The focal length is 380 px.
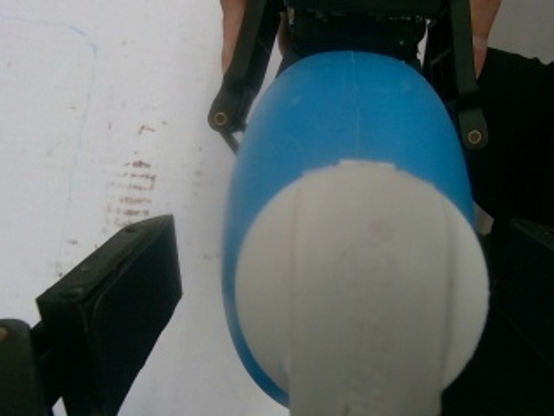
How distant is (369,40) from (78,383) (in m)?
0.119

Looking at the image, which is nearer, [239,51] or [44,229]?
[239,51]

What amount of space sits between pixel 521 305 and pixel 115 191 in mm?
340

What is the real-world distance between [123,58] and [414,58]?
31.6 cm

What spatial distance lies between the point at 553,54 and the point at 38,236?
1.201 meters

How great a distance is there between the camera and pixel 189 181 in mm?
352

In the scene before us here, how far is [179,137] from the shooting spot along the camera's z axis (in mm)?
354

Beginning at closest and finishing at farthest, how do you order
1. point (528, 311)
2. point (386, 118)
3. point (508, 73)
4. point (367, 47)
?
1. point (386, 118)
2. point (528, 311)
3. point (367, 47)
4. point (508, 73)

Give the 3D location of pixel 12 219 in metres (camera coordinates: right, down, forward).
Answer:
(-0.246, 0.010, 0.363)

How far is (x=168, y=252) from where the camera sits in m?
0.113

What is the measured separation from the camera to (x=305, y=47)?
123 mm

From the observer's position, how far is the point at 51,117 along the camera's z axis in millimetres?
364

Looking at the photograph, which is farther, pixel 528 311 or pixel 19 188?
pixel 19 188

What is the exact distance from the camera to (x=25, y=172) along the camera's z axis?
0.364m

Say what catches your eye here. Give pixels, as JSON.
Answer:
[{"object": "cap", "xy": [364, 286]}]

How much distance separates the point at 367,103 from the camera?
0.063 m

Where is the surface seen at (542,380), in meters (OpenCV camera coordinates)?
(0.246, 0.160, 0.331)

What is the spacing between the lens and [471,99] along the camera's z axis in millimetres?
121
